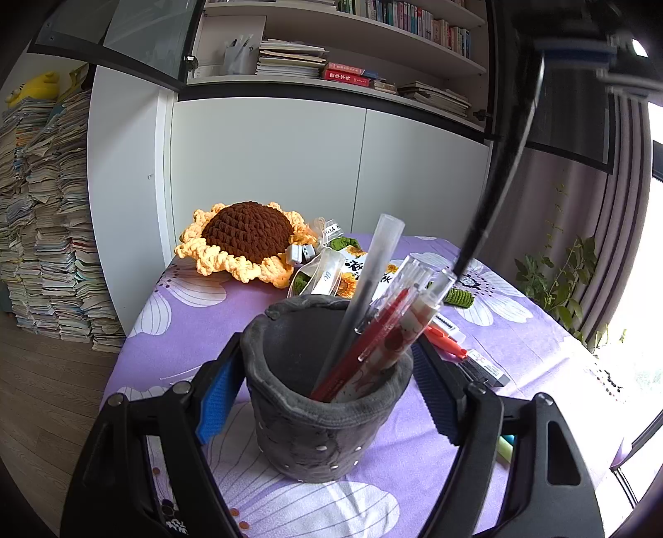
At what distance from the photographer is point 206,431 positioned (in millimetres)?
62

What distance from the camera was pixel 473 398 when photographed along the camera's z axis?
65 mm

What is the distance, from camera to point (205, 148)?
1.737ft

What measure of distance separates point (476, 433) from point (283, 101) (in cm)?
69.1

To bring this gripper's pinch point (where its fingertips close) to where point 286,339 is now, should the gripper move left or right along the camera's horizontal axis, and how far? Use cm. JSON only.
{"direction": "left", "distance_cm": 2.2}

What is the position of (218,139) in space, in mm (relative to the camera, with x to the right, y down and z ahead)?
(-285, -329, 529)

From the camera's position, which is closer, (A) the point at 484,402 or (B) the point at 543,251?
(A) the point at 484,402

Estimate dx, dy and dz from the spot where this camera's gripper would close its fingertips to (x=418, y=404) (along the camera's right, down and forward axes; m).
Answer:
(0.069, 0.074, 0.047)

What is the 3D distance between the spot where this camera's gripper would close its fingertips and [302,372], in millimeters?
28

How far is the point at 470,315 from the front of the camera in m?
0.30

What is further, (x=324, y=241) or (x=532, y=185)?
(x=532, y=185)

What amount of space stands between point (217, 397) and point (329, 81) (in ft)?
2.38

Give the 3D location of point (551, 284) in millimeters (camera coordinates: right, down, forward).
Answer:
(640, 41, 540)

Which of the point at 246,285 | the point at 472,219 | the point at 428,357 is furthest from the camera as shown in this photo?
the point at 472,219

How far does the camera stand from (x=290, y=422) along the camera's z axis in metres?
0.07

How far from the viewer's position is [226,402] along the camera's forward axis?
0.264 ft

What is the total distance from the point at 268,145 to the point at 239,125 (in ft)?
0.31

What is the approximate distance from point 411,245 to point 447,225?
1.411ft

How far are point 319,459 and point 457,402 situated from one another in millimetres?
65

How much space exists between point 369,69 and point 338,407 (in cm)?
111.8

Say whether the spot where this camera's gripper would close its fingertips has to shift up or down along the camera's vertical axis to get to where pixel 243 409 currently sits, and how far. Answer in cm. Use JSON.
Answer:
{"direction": "down", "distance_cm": 6.6}

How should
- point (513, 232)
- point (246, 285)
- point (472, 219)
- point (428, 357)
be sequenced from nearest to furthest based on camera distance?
point (428, 357), point (246, 285), point (513, 232), point (472, 219)

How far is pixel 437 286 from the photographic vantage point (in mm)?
81

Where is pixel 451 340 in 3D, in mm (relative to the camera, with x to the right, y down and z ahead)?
(120, 72, 233)

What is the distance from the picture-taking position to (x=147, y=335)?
20.0cm

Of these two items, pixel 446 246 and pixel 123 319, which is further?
pixel 123 319

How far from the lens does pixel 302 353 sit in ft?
0.42
